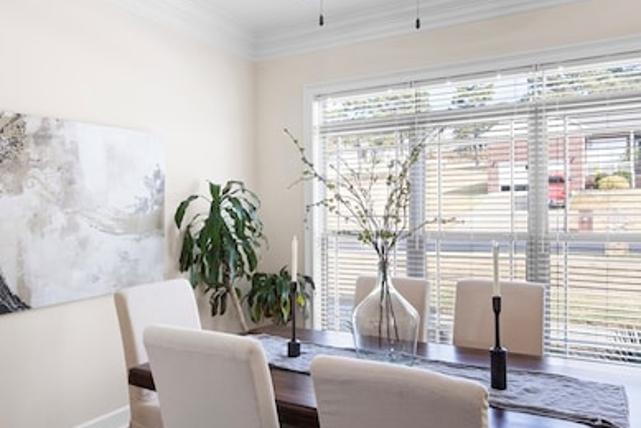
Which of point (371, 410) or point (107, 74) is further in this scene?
point (107, 74)

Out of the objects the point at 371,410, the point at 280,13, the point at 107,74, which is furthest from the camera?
the point at 280,13

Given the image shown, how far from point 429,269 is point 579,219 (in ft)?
3.41

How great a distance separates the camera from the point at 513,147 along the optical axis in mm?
3199

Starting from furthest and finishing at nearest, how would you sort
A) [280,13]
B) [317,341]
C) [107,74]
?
[280,13] > [107,74] > [317,341]

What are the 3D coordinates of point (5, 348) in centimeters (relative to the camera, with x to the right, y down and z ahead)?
(-157, 67, 259)

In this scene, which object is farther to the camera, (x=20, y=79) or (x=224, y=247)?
(x=224, y=247)

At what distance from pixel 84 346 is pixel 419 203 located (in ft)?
7.61

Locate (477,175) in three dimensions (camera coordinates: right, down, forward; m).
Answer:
(1.06, -0.26, 3.34)

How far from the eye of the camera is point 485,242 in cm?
332

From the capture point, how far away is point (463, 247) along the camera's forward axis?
11.2 ft

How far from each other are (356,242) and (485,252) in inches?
39.6

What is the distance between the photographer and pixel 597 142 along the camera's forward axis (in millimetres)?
2926

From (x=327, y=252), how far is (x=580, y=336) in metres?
1.90

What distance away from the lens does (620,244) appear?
289 centimetres

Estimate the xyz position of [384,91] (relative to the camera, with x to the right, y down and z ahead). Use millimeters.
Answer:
(485, -916, 3713)

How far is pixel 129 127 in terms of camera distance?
3.19 metres

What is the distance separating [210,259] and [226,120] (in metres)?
1.19

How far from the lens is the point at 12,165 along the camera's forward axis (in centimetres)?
256

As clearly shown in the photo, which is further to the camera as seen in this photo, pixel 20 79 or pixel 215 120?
pixel 215 120

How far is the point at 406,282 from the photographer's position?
263 centimetres

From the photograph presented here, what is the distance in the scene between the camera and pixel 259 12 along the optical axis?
3724 mm

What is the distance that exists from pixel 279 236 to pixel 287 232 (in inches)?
3.4
